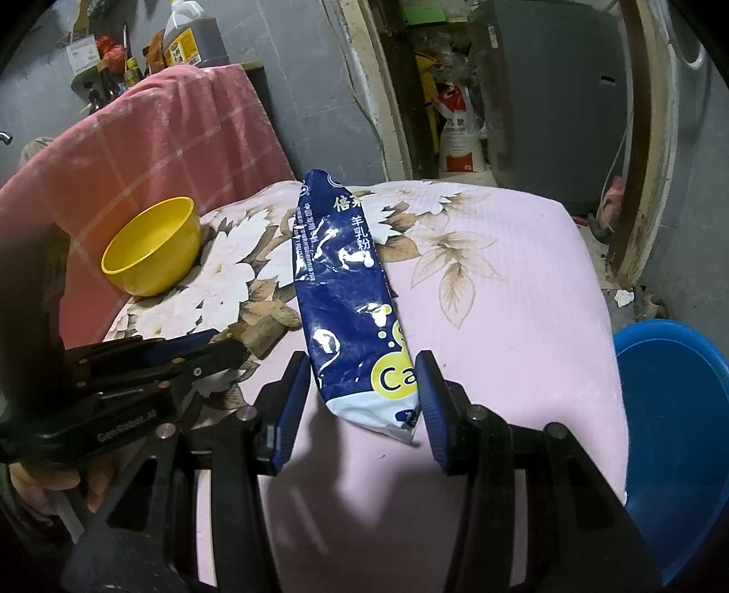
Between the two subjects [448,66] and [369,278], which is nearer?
[369,278]

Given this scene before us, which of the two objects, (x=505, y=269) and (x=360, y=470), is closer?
(x=360, y=470)

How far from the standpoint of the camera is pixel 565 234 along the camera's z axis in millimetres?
163

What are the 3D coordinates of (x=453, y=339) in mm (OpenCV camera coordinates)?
(44, 23, 125)

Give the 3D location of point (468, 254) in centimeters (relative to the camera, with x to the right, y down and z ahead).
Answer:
(6.3, -2.1, 15.4)

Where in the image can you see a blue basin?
(675,434)

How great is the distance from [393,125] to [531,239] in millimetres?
492

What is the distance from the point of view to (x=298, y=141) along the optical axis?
588 mm

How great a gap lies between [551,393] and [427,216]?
0.137 m

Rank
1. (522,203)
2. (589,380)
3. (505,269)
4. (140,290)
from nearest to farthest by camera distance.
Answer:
1. (589,380)
2. (505,269)
3. (522,203)
4. (140,290)

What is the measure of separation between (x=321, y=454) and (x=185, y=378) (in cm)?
7.7

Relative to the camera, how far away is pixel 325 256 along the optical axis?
13.7cm

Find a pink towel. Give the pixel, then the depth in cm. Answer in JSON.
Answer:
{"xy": [151, 137], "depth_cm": 26.6}

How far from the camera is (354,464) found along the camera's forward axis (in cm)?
10.1

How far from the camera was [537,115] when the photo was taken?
0.634 m

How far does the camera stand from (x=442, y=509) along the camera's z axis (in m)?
0.077

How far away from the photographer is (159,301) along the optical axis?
25.1 centimetres

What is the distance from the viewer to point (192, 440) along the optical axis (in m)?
0.065

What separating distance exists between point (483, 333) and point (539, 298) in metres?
0.040

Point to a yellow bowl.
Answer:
(153, 247)
